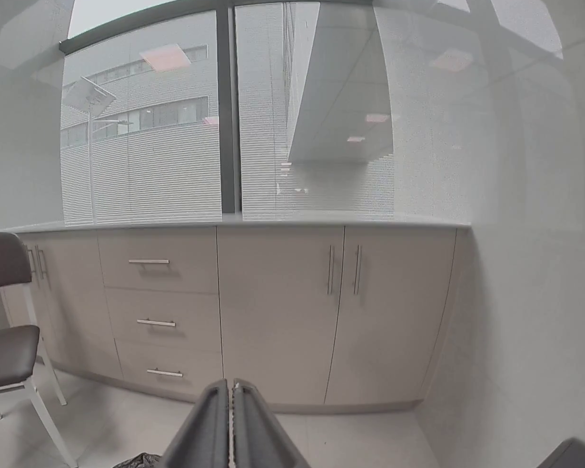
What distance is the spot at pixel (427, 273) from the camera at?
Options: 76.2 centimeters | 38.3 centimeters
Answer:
76.2 centimeters
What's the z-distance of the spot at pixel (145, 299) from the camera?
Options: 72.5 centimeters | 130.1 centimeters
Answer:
72.5 centimeters
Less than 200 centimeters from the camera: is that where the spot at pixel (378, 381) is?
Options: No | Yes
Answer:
Yes
